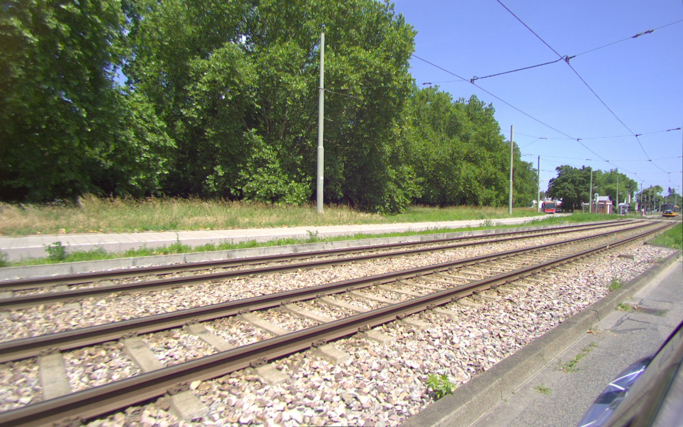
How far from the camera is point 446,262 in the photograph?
7.81 metres

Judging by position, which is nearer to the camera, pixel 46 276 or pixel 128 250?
pixel 46 276

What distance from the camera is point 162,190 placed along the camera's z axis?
29074 mm

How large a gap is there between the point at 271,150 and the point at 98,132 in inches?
479

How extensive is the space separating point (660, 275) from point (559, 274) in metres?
2.99

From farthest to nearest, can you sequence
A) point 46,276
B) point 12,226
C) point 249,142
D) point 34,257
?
point 249,142, point 12,226, point 34,257, point 46,276

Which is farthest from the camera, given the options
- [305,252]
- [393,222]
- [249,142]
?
[249,142]

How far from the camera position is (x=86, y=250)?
771cm

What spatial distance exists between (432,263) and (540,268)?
2244mm

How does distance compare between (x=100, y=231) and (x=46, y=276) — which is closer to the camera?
(x=46, y=276)

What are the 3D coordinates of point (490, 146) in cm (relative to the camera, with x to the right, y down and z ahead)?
(3022, -1203, 6952)

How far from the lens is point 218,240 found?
33.8ft

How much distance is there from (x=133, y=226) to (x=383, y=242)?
8678 millimetres

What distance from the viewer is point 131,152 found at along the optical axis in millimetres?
18649

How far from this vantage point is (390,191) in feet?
106

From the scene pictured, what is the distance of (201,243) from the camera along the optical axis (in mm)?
9491

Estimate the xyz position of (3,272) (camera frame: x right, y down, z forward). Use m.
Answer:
(-5.55, 1.00, 5.87)

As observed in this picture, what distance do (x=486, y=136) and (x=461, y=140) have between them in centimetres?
396

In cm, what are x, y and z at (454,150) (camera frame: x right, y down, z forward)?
(1763, -844, 5285)

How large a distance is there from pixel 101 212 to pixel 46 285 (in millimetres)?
7792

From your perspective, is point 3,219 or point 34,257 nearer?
point 34,257

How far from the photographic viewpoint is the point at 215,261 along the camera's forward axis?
7406 millimetres

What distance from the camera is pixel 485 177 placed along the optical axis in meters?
67.6
